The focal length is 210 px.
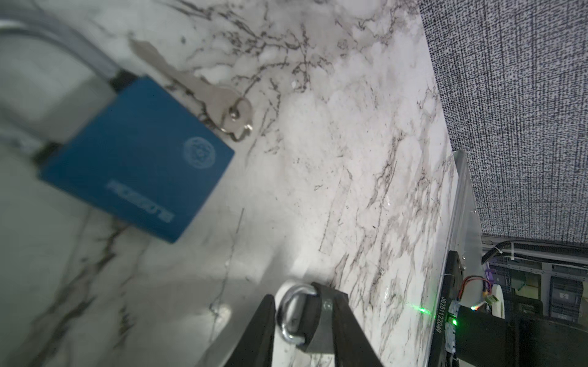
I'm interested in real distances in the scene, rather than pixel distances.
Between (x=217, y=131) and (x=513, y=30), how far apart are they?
1.362ft

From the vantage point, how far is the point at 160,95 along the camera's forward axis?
0.06 metres

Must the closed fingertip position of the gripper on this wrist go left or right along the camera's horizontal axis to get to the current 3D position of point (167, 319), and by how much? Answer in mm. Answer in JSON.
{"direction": "left", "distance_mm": 48}

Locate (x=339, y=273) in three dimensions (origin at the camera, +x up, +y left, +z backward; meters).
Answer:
(-0.055, -0.025, -0.141)

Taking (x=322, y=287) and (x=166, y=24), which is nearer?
(x=166, y=24)

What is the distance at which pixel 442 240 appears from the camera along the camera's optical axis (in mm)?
307

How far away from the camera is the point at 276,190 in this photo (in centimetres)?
10.7

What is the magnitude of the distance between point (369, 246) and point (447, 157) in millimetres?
260

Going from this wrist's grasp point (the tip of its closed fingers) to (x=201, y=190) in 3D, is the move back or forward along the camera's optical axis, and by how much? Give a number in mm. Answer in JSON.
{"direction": "back", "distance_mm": 26}

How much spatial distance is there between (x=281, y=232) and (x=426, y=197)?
22.8 cm

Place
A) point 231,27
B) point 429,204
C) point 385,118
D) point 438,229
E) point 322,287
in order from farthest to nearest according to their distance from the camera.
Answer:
point 438,229, point 429,204, point 385,118, point 322,287, point 231,27

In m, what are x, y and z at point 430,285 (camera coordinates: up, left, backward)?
(-0.117, -0.164, -0.266)

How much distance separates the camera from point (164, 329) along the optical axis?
0.07 metres

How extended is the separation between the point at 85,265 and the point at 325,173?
111 millimetres

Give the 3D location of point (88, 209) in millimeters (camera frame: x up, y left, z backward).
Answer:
(-6, 63, -61)

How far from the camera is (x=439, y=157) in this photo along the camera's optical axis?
0.997ft

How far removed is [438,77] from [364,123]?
0.30 metres

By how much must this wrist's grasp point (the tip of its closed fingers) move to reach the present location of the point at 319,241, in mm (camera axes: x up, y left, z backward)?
(20, -11, -34)

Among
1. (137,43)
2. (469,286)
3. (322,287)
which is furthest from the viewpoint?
(469,286)

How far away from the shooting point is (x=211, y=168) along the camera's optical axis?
0.232ft

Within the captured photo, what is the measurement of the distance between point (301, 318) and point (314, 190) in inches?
2.67

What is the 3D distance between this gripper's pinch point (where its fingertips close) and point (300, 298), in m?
0.02

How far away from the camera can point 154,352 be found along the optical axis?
71mm

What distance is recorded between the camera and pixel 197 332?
0.262 feet

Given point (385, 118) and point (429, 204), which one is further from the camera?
point (429, 204)

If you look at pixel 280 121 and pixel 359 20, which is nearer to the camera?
pixel 280 121

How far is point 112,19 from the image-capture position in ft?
0.21
